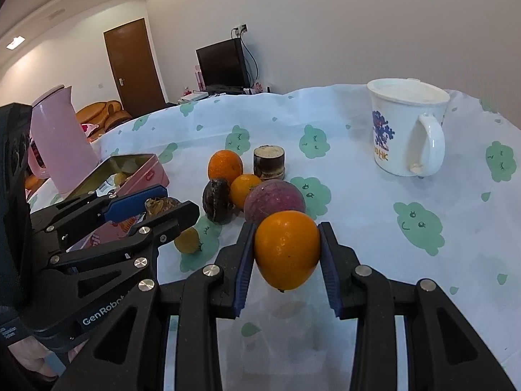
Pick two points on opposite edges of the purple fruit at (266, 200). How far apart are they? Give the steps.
True span ≈ 4.7 cm
Opposite edges: (244, 207), (300, 192)
Span in pixels = √((300 - 244)² + (207 - 192)²) = 58 px
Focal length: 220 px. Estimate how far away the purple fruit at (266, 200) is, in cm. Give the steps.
Depth = focal length · true span / span in pixels = 220 · 4.7 / 58 = 17.8 cm
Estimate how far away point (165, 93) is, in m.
3.737
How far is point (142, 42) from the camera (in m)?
3.030
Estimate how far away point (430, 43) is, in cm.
76.3
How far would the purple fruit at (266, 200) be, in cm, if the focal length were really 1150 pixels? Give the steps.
Depth = focal length · true span / span in pixels = 1150 · 4.7 / 58 = 93.2 cm
